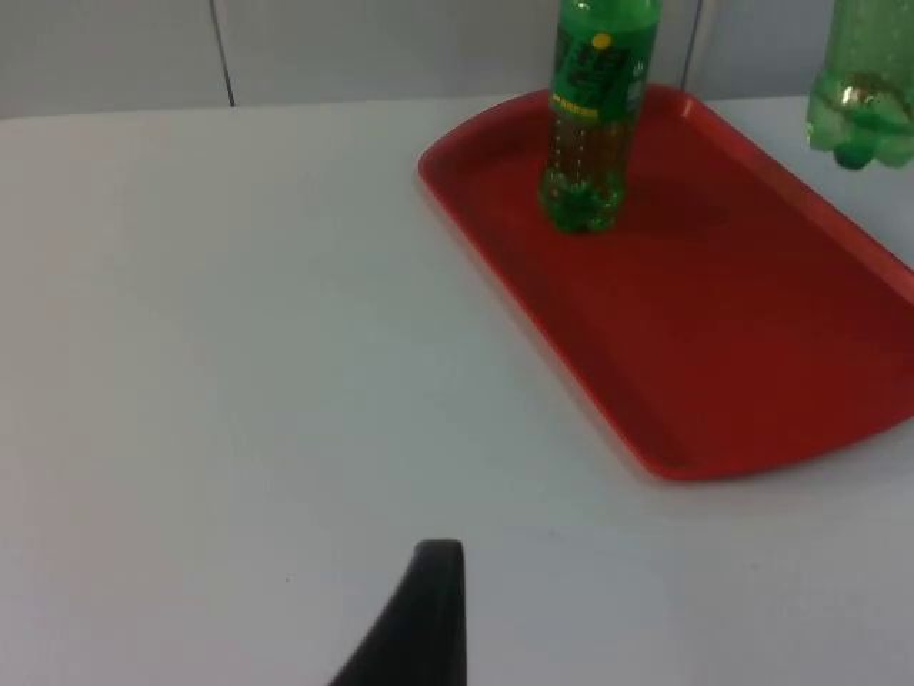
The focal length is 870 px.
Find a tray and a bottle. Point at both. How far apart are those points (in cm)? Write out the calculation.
Tray: pixel (734, 325), depth: about 57.3 cm
Bottle: pixel (604, 46), depth: about 52.4 cm
Difference across the image: about 18.8 cm
Depth difference = 57.3 - 52.4 = 4.9 cm
Total distance = sqrt(difference across the image^2 + depth difference^2) = sqrt(18.8^2 + 4.9^2) = 19.4 cm
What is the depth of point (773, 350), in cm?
55.8
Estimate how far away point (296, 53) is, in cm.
71.5
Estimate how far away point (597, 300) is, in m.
0.586
